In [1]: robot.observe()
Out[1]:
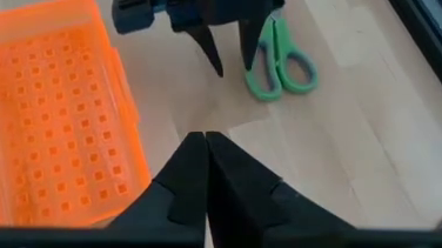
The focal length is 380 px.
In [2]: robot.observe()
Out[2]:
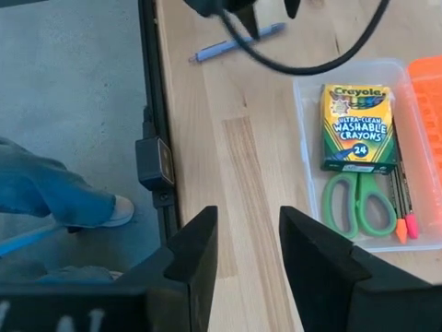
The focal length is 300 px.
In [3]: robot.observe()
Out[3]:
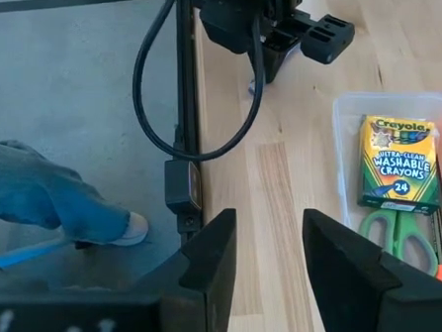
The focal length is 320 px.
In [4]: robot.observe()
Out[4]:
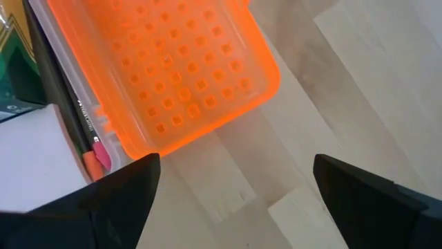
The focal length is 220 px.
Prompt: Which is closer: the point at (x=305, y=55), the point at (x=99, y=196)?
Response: The point at (x=99, y=196)

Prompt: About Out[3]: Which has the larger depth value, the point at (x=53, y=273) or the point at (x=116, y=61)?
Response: The point at (x=116, y=61)

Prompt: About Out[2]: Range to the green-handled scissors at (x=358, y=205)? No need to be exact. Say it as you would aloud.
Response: Thirteen inches

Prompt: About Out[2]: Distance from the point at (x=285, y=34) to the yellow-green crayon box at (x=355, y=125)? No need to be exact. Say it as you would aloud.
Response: Seven inches

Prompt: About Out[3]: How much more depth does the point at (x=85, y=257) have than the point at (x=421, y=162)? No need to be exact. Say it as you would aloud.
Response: Thirty-five inches

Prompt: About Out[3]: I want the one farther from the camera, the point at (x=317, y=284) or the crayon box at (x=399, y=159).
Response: The crayon box at (x=399, y=159)

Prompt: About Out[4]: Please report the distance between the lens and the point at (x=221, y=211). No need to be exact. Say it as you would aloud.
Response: Eight inches

